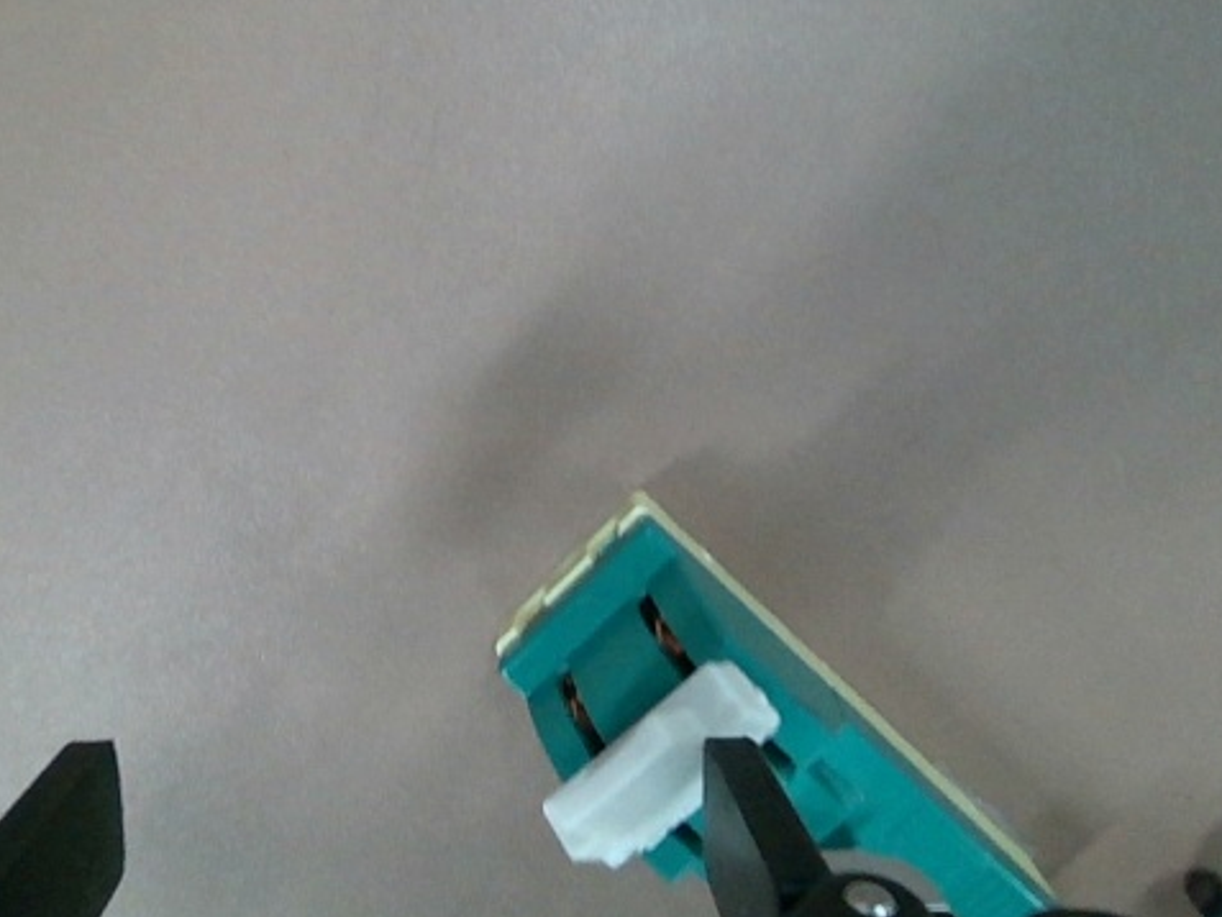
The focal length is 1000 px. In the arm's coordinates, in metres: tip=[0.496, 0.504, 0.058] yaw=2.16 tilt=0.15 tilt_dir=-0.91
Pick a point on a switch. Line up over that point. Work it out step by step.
Switch: pixel (808, 762)
Where the gripper would land: (465, 628)
Gap right in the picture ≈ 0.065 m
Gap up in the picture ≈ -0.005 m
Picture right, in the arm's axes = (cos(yaw), sin(yaw)) = (cos(2.16), sin(2.16)) = (-0.556, 0.831)
Picture up, in the arm's axes = (-sin(yaw), cos(yaw)) = (-0.831, -0.556)
Move = gap right × picture right + gap up × picture up = 0.065 × (-0.556, 0.831) + (-0.005) × (-0.831, -0.556) = (-0.032, 0.057) m
Target = tip + move = (0.496, 0.504) + (-0.032, 0.057) = (0.464, 0.561) m
Length of the move = √((-0.032)² + 0.057²) = 0.065 m
Lined up to begin with (within 0.02 m)? 0.065 ≥ 0.02, so no
